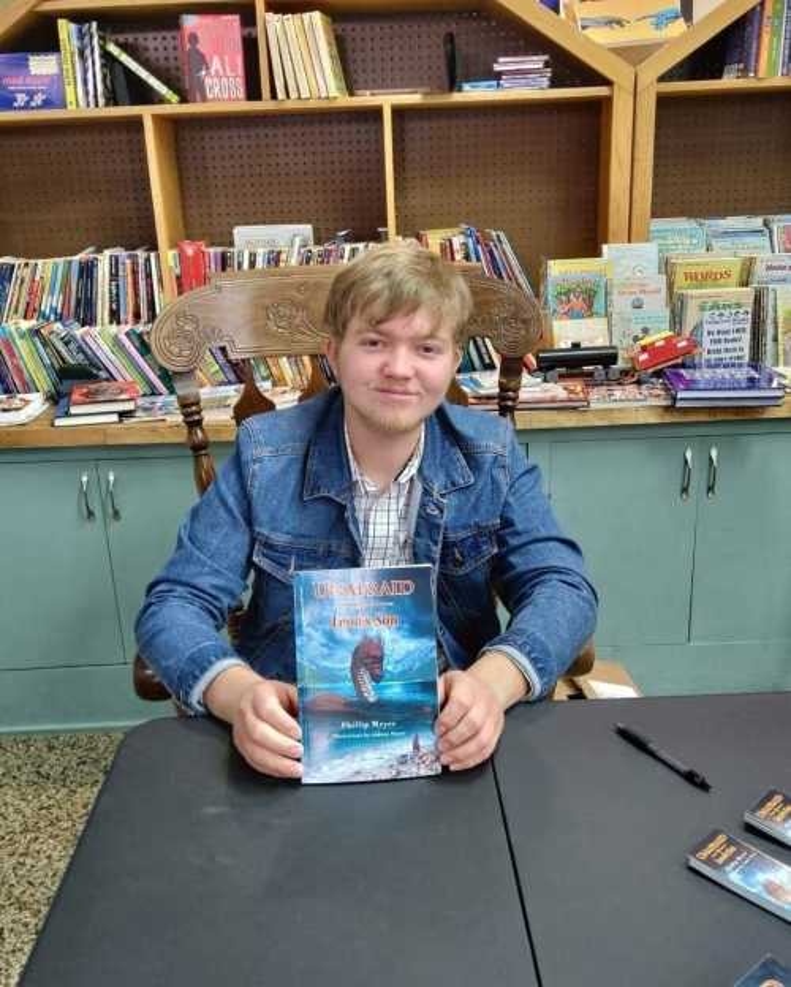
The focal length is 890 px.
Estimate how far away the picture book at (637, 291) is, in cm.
241.4
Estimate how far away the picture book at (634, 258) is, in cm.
242.2
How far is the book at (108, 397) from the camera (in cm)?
221.7
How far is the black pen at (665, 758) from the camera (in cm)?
89.2
